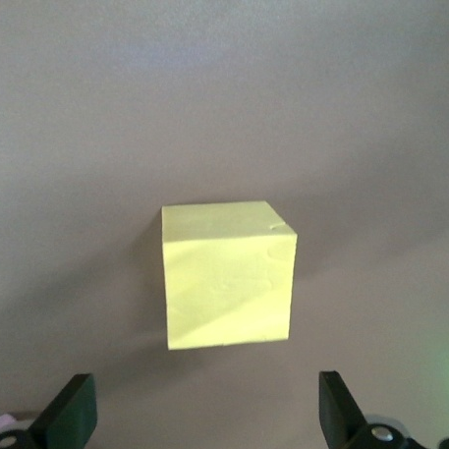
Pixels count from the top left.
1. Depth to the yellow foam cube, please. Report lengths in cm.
17.5
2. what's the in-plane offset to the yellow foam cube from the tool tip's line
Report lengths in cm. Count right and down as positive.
(0.9, -5.1)
